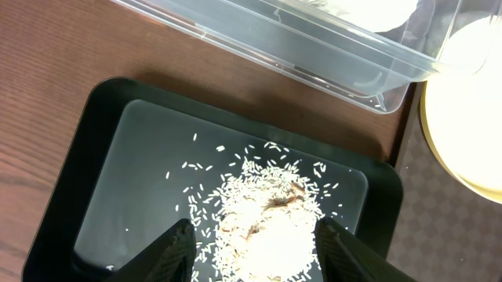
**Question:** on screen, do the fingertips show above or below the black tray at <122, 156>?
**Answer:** below

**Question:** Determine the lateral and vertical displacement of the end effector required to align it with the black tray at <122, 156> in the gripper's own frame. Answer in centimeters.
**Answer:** left: 12.2 centimetres / down: 4.5 centimetres

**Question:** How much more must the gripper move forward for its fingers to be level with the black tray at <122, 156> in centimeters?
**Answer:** ~13.6 centimetres

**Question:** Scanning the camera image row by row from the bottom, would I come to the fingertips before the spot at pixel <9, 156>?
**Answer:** yes

